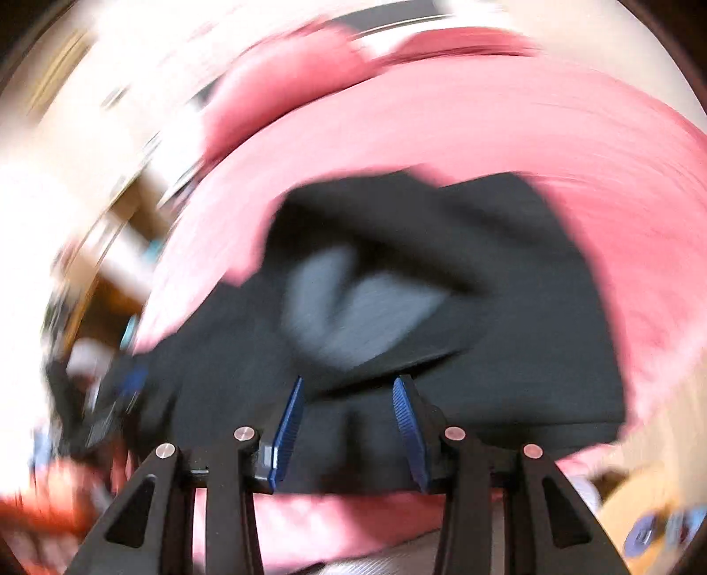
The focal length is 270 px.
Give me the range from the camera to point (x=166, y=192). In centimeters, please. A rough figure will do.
About 158 cm from the camera.
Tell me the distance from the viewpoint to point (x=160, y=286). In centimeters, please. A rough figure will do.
I'd estimate 47 cm.
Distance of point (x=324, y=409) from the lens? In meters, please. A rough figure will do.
The depth is 0.17 m.
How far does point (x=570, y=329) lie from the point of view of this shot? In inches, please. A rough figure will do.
Close to 5 in.
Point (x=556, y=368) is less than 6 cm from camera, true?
No
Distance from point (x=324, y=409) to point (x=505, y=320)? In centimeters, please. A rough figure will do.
~13 cm
